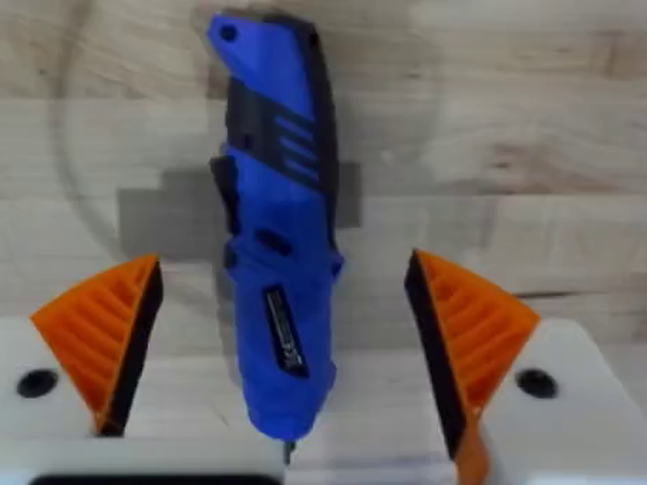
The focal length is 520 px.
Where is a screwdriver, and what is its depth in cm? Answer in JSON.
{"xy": [282, 169], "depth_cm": 21.2}
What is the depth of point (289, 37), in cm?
19.6
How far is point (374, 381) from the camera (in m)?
0.303
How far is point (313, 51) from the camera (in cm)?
20.2
